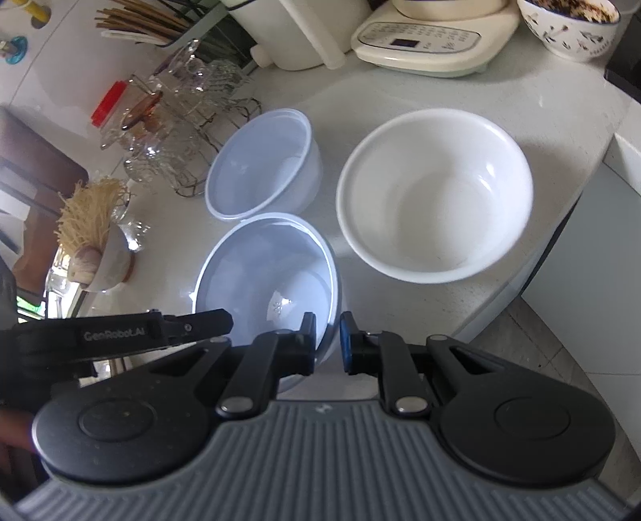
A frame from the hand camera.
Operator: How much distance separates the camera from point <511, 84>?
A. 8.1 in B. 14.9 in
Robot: A. 8.1 in
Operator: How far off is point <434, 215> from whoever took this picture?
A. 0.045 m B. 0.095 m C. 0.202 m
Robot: C. 0.202 m
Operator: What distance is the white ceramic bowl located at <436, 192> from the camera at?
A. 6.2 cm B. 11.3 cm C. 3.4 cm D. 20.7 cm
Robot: D. 20.7 cm
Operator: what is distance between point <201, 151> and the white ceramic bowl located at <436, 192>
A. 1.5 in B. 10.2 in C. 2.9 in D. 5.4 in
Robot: B. 10.2 in
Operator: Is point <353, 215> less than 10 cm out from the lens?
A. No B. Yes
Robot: A. No
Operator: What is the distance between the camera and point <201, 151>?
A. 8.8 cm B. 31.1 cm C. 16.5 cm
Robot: B. 31.1 cm
